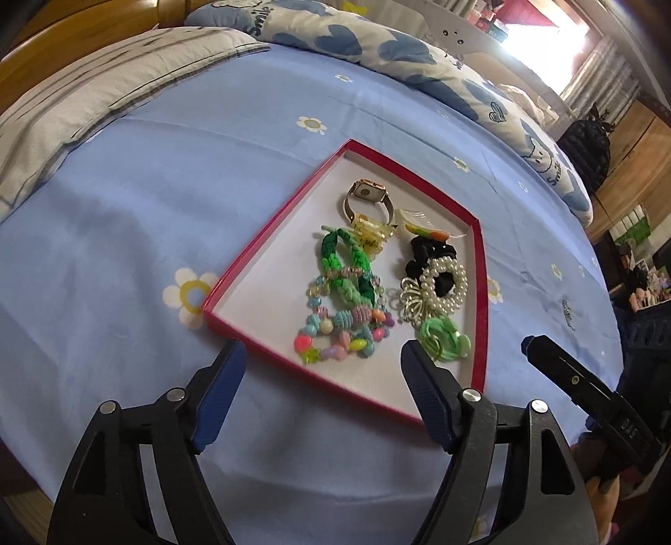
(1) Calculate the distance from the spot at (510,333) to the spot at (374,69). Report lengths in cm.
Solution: 83.1
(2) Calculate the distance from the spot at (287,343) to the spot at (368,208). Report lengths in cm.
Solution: 17.8
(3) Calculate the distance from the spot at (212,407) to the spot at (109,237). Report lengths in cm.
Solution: 18.0
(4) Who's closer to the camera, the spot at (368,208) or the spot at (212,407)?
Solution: spot at (212,407)
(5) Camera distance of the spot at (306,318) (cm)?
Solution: 18.4
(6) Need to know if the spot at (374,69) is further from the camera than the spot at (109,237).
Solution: Yes
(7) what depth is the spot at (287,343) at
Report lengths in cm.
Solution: 17.0
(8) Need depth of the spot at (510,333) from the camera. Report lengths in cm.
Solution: 25.6
